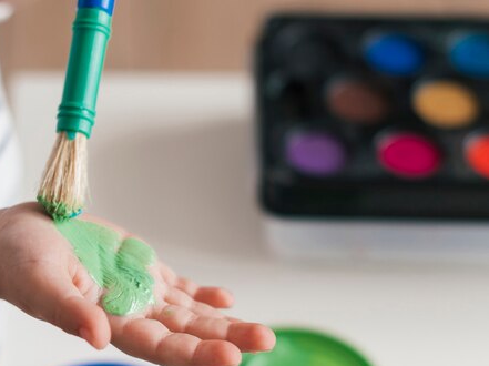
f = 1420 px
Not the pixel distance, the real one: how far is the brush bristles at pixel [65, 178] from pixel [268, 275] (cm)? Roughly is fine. About 22 centimetres
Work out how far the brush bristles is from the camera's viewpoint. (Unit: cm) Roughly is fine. About 56 centimetres
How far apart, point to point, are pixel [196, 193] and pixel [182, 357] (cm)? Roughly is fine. About 30 centimetres
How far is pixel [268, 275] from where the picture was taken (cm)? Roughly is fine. About 76 centimetres
